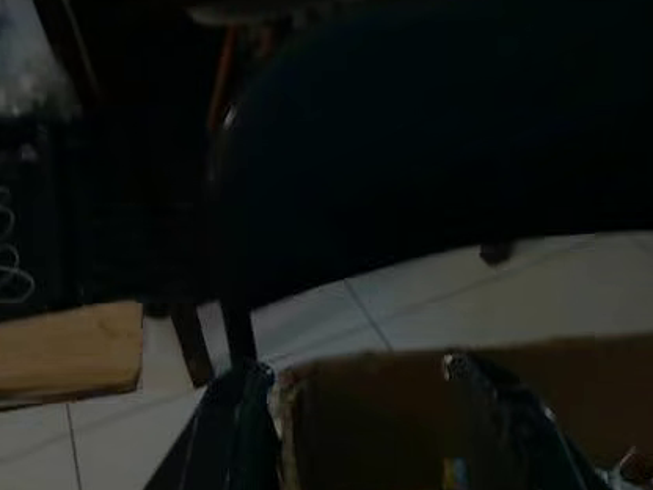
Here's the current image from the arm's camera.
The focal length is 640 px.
Which is at a greater distance from the camera, point [14, 399] or point [518, 82]? Tell me briefly. Comparing point [518, 82] and point [14, 399], the more distant object is point [518, 82].
Point [518, 82] from point [229, 198], distance? Tell me briefly. Point [518, 82] and point [229, 198] sit about 21.7 cm from each other.
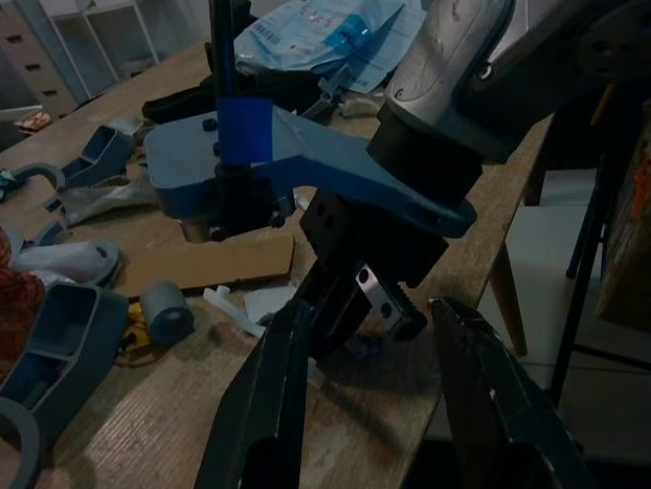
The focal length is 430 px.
Which is at a greater distance from the camera, point [184, 345] or point [448, 49]? Tell me briefly. Comparing point [448, 49] and point [184, 345], the more distant object is point [184, 345].
Point [500, 20] from point [184, 345], distance? Tell me briefly. Point [500, 20] and point [184, 345] sit about 23.2 cm from each other.
